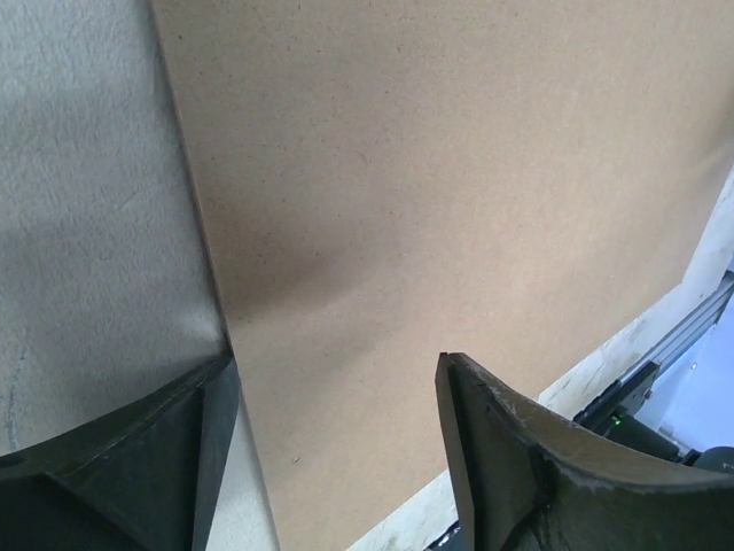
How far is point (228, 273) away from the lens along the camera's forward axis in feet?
0.44

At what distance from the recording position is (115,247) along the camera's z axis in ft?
0.37

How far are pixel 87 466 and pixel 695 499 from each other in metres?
0.07

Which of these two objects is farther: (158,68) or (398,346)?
(398,346)

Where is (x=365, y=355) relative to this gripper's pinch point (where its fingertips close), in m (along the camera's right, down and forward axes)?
(0.008, 0.005, 0.044)

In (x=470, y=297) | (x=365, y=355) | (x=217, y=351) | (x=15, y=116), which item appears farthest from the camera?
(x=470, y=297)

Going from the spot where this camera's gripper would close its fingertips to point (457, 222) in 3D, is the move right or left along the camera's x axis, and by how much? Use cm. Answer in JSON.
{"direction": "right", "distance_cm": 4.3}

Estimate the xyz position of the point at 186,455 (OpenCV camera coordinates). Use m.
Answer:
(-0.038, 0.038, 0.102)

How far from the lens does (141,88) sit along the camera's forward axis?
3.95 inches

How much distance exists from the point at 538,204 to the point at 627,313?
222mm

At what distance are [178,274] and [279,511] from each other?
128 millimetres

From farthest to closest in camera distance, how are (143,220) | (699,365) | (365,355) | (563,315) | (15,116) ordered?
1. (699,365)
2. (563,315)
3. (365,355)
4. (143,220)
5. (15,116)

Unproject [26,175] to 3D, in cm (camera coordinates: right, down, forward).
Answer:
(-6.6, -1.9, 9.5)

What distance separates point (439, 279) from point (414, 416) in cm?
8.0

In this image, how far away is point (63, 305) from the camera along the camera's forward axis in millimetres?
110

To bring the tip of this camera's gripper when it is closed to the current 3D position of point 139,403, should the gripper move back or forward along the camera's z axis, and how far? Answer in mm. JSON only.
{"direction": "back", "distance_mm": 48}

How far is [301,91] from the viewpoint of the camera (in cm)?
12.3

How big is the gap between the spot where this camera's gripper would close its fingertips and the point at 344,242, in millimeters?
38

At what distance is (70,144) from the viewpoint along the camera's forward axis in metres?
0.10

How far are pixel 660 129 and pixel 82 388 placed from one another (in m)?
0.29

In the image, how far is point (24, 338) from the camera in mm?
108

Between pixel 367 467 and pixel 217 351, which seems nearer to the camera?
pixel 217 351

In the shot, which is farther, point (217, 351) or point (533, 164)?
point (533, 164)

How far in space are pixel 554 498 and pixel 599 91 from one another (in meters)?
0.20

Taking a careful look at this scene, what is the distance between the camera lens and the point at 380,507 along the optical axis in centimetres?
26.9

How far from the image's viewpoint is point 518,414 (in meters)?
0.09

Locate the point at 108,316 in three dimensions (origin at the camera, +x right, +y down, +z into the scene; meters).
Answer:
(-0.063, 0.010, 0.118)
